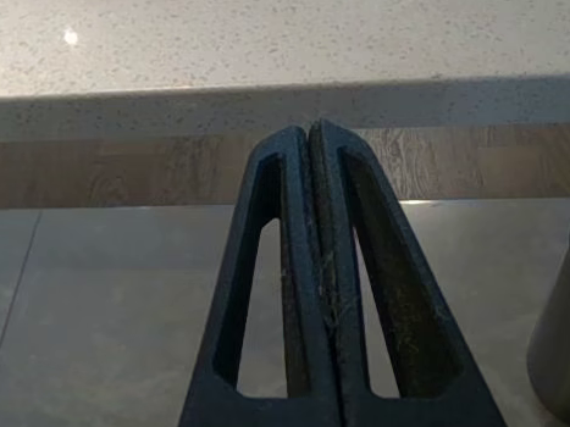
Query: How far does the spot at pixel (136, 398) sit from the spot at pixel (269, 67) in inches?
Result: 34.5
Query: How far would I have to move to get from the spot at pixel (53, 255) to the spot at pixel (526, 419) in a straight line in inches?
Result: 32.8
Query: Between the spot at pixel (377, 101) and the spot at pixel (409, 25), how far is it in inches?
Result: 2.3
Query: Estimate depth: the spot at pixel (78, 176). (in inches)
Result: 59.4
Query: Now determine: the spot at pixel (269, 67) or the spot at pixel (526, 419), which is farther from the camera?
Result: spot at pixel (526, 419)
